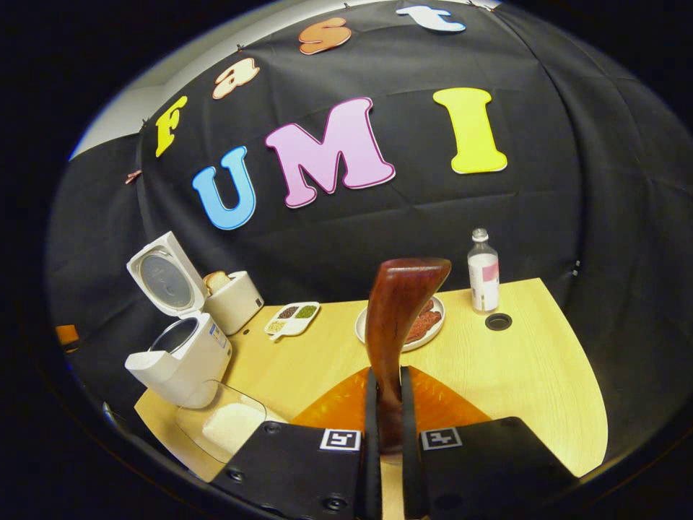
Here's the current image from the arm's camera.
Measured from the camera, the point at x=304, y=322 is 58.6 cm away.
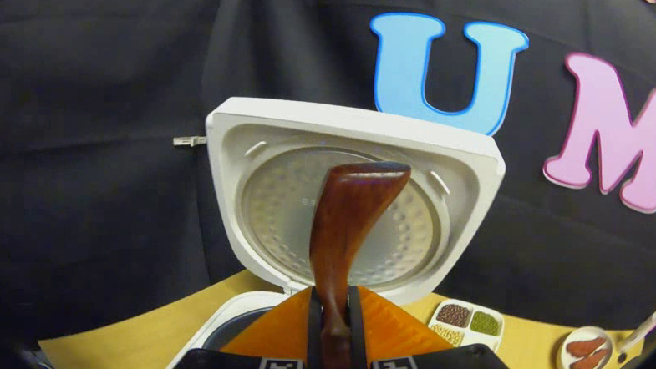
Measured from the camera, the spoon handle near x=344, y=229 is 10.1 cm away.
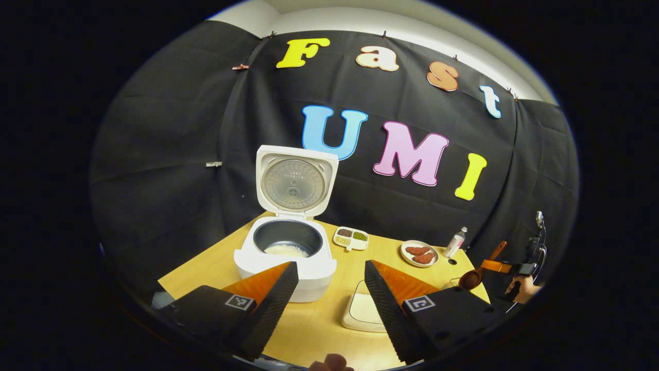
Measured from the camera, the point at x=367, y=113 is 71.1 cm away.
